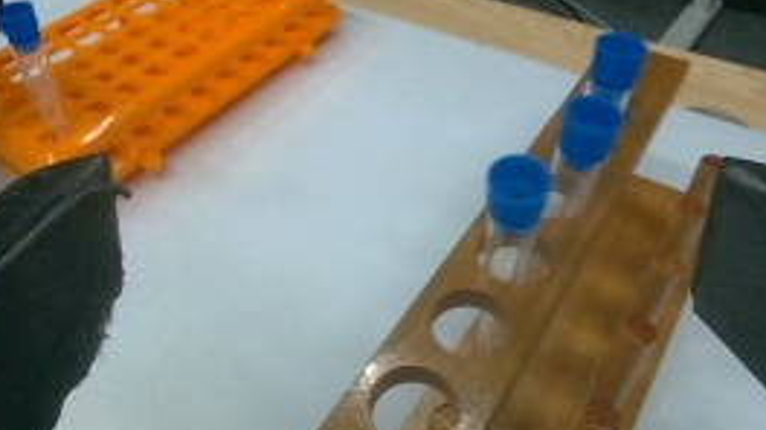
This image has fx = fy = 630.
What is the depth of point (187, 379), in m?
0.264
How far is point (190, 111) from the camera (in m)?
0.372
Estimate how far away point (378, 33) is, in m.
0.462
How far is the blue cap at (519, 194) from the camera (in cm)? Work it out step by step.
True span ≈ 2.0 cm
Opposite edges: (519, 155), (519, 230)
Apparent span = 230 − 155 = 75 px
Distance = focal length × true span / apparent span = 630 × 2.0 / 75 = 16.8 cm
